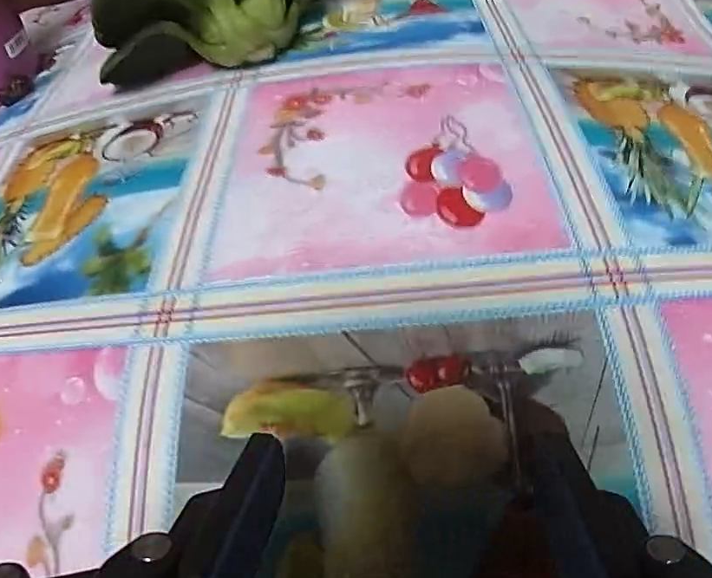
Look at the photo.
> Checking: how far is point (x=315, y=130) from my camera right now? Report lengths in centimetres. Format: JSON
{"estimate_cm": 21.7}
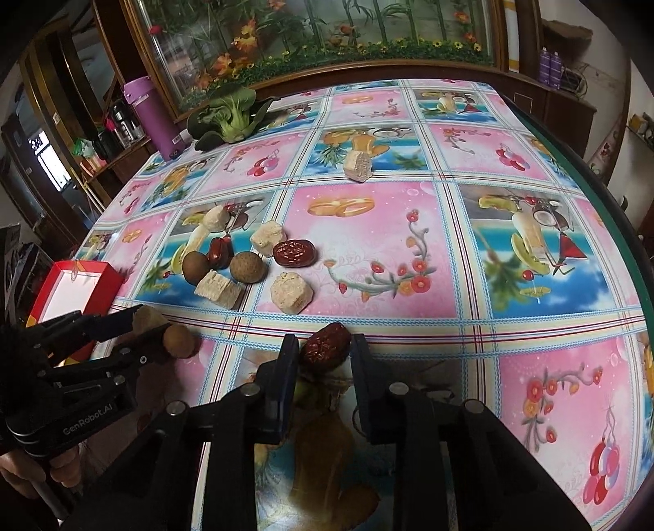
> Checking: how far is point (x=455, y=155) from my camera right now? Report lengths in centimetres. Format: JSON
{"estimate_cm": 21.2}
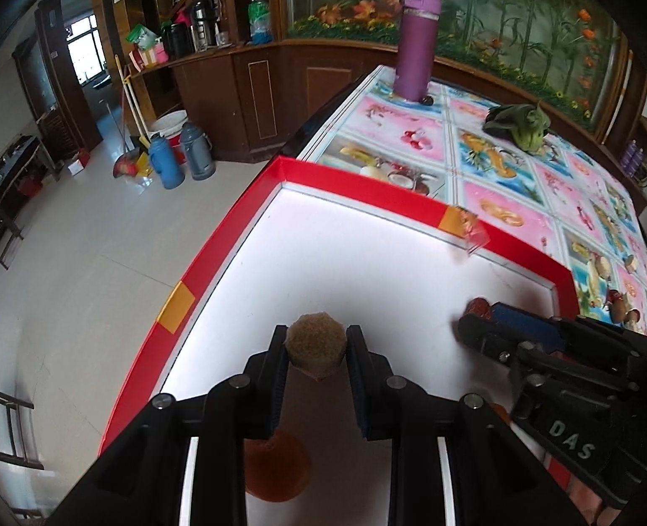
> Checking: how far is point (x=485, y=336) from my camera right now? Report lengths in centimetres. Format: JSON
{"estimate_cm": 10.7}
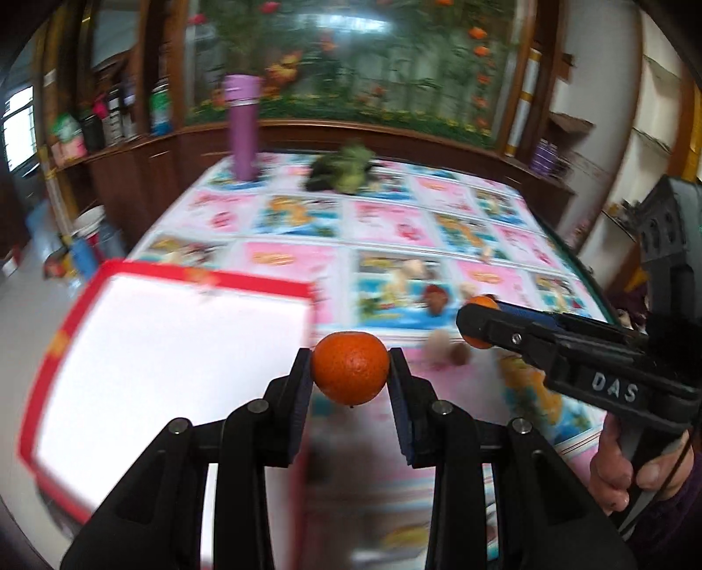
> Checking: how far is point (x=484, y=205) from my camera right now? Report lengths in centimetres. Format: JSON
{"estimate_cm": 53.3}
